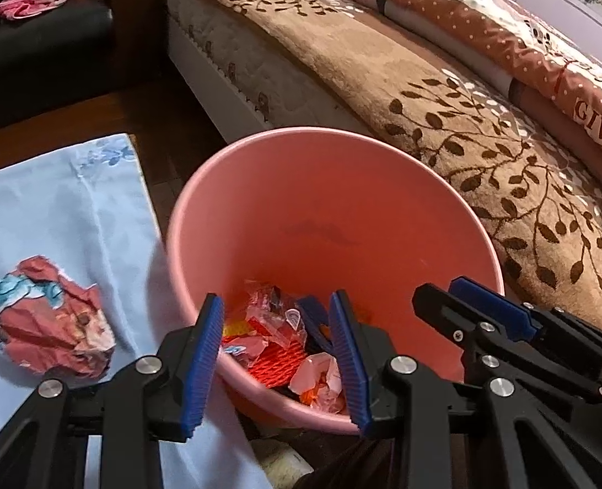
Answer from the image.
relative depth the black armchair seen at (49, 17) wrt the spot at (307, 273)	31.5 centimetres.
farther of the pale blue cloth seen at (16, 226) and the pink bucket seen at (330, 204)	The pink bucket.
the bed seen at (468, 116) or the spot at (122, 333) farther away	The bed seen at (468, 116).
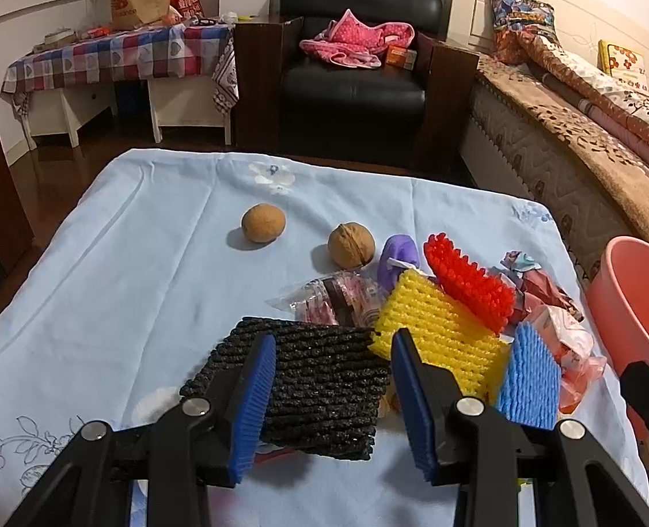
relative depth the spot at (61, 210) wrt the light blue tablecloth seen at (112, 273)	81.7 centimetres.
farther of the spot at (322, 297) and the spot at (413, 331)	The spot at (322, 297).
the spot at (287, 40) or the spot at (476, 5) farther away	The spot at (476, 5).
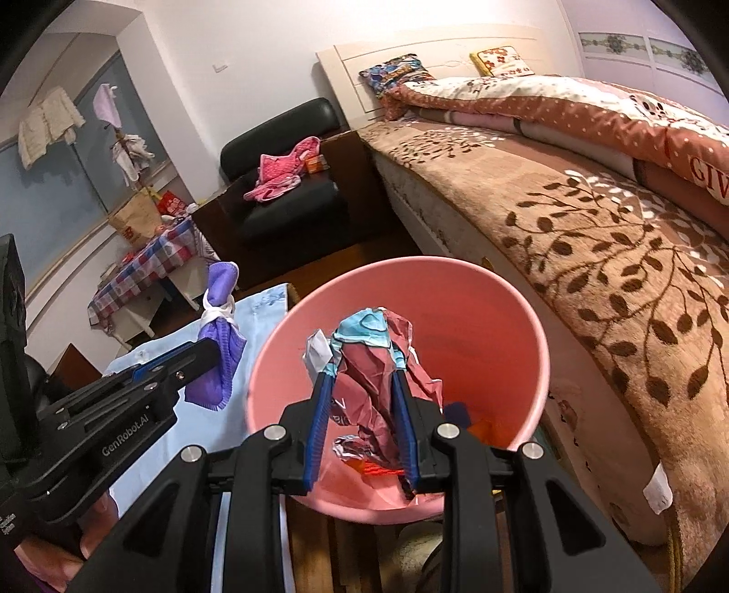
relative depth the pink bin seen at (523, 319) wrt the crumpled wrapper seen at (377, 365)	5.4 centimetres.
farther of the spot at (389, 532) and the spot at (277, 444)	The spot at (389, 532).
the spot at (401, 247) or the spot at (227, 456) farther away	The spot at (401, 247).
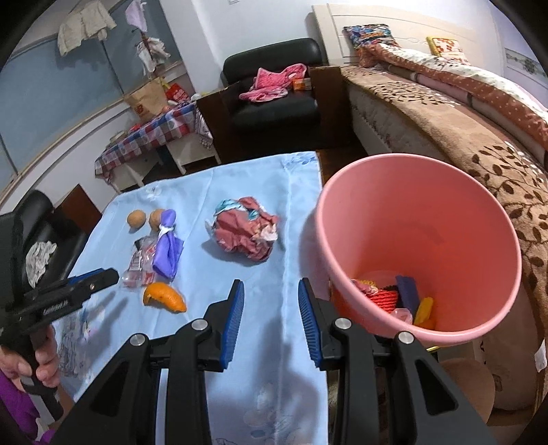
relative depth the spot at (116, 208) wrt the spot at (141, 283)	18.1 centimetres.
farther of the spot at (256, 168) and the spot at (183, 323)	The spot at (256, 168).
the spot at (255, 172) or the spot at (409, 165) farther away	The spot at (255, 172).
